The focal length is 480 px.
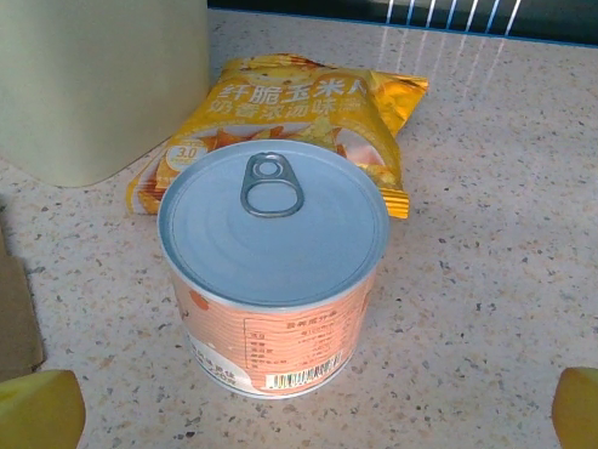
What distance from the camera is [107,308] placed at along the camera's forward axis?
198 mm

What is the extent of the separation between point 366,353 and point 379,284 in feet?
0.117

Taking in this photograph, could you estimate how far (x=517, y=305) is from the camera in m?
0.211

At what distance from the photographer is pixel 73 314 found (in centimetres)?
19.5

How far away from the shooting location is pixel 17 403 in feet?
0.255

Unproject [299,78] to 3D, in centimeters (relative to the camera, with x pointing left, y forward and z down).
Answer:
(0.0, 26.5, -8.2)

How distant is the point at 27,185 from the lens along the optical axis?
0.801ft

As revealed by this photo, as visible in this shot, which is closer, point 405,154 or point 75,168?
point 75,168

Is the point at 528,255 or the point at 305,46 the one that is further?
the point at 305,46

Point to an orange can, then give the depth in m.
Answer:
[272,268], 0.141 m

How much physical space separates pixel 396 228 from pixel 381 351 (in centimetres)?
7.0

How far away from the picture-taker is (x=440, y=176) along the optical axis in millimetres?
268

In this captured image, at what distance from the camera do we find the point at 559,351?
0.196 metres

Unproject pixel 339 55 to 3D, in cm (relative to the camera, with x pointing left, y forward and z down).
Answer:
(-3.1, 36.0, -12.9)

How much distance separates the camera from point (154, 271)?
0.212 meters

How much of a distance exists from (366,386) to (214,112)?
0.514 feet

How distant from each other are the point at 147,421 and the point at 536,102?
317mm

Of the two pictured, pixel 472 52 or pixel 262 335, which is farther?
pixel 472 52
